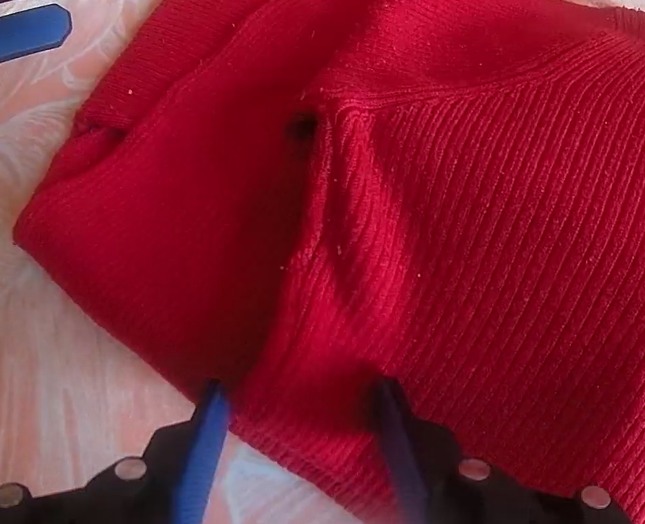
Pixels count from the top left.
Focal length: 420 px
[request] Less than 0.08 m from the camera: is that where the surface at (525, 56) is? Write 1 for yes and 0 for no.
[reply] 0
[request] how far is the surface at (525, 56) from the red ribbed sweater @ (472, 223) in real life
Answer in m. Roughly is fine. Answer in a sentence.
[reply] I get 0.07 m.
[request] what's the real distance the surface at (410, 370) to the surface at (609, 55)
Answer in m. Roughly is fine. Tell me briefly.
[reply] Straight line: 0.13 m.
